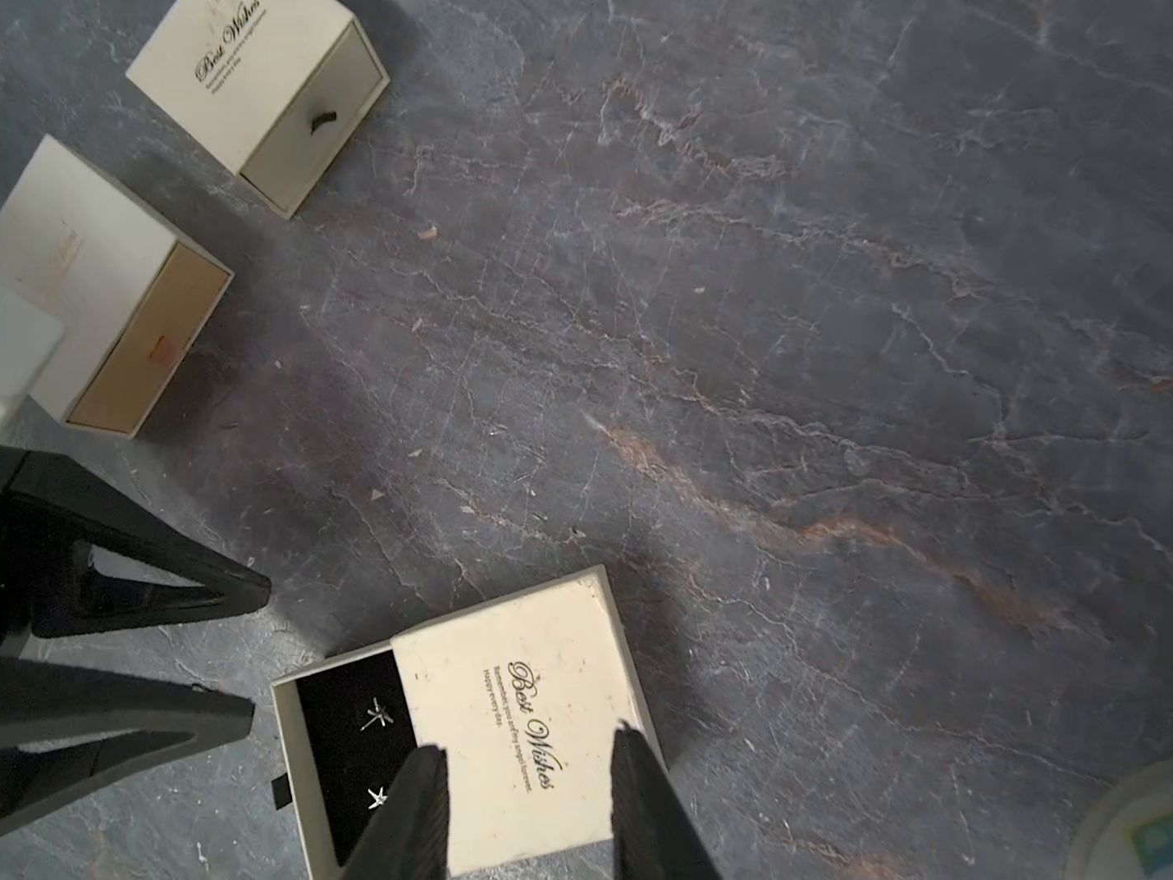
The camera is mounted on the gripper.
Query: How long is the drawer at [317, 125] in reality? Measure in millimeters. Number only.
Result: 75
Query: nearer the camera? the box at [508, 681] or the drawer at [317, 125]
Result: box
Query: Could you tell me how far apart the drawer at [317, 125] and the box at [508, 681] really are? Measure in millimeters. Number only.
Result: 232
